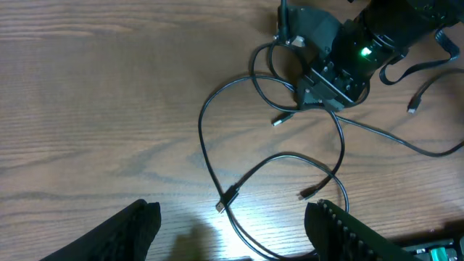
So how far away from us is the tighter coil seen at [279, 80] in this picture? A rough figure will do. 38 cm
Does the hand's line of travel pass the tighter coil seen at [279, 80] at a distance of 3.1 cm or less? nope
